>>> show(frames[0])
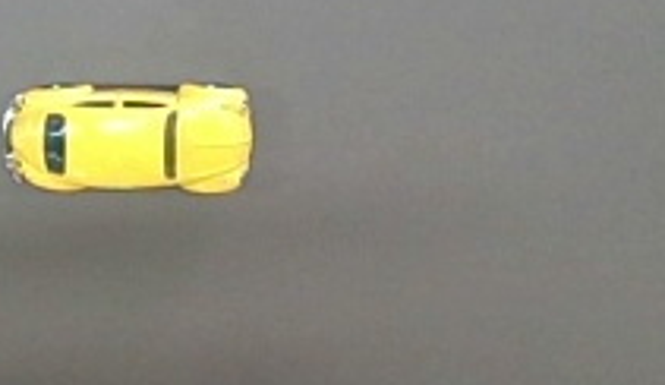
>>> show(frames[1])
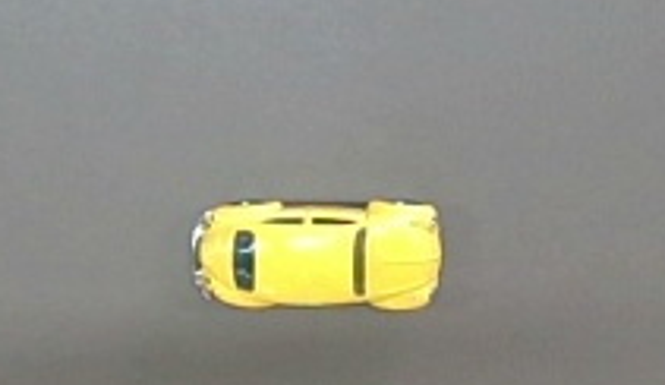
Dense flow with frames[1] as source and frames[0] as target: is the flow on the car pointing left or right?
Left.
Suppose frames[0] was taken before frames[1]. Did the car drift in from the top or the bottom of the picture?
The top.
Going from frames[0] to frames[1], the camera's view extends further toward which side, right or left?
Left.
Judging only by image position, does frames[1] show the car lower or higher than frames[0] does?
Lower.
